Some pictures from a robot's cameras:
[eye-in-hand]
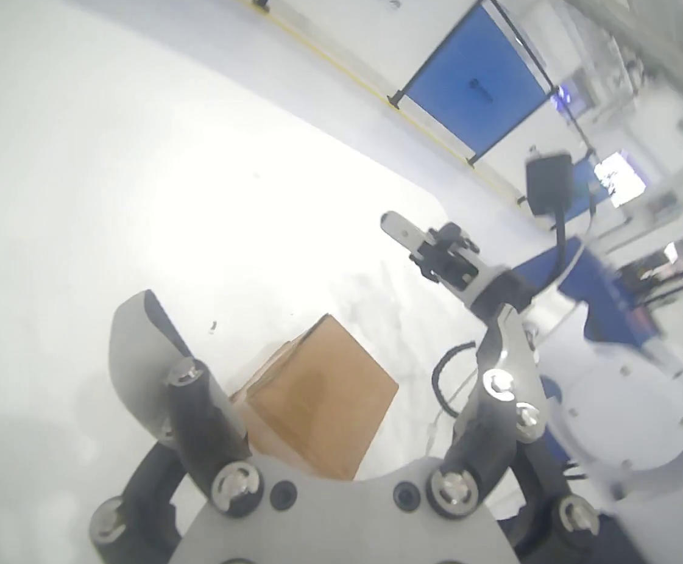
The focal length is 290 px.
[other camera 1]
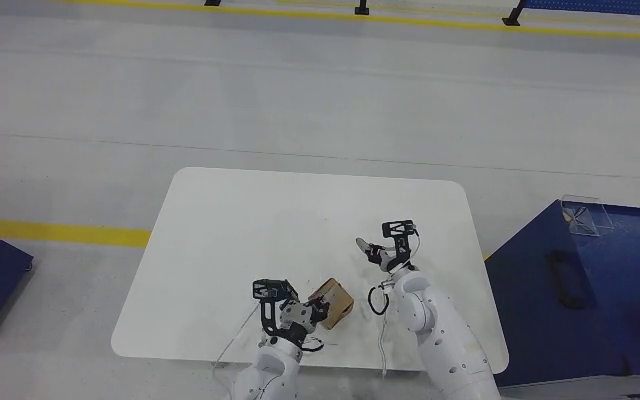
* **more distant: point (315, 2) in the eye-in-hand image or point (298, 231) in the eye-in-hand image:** point (315, 2) in the eye-in-hand image
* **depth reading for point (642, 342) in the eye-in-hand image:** 50 cm
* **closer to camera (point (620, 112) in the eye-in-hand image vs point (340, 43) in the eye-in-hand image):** point (340, 43) in the eye-in-hand image
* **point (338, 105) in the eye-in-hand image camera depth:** 232 cm
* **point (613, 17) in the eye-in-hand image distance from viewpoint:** 363 cm
